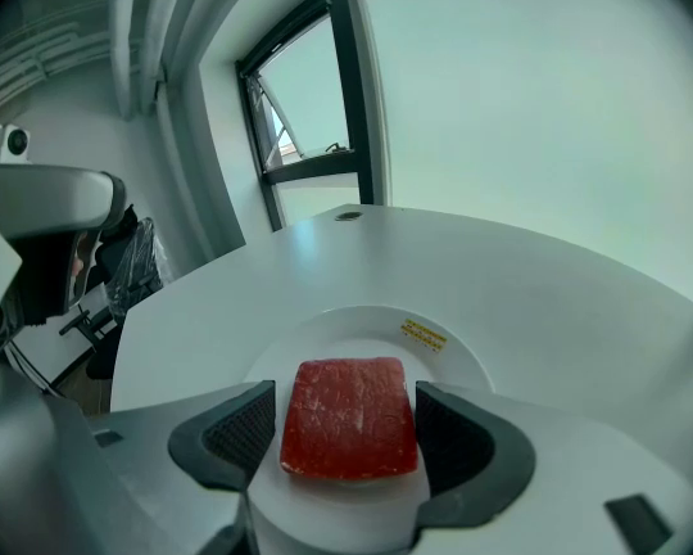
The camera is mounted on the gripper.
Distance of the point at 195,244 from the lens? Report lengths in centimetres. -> about 147.3cm
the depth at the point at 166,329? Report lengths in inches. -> about 7.3in
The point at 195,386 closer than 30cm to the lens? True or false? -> true
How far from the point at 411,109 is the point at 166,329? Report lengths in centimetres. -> about 94.0cm
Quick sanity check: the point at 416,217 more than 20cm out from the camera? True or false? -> true
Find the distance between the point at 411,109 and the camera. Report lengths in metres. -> about 0.590m
